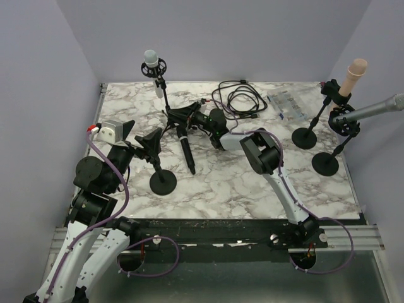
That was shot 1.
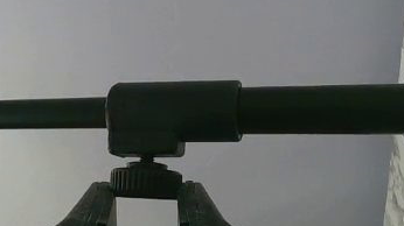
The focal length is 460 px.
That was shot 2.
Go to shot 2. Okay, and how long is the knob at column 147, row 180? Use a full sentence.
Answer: Along its longest axis, the knob at column 147, row 180 measures 2.1 centimeters.
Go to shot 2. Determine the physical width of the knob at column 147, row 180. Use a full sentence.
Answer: The knob at column 147, row 180 has a width of 1.2 centimeters.
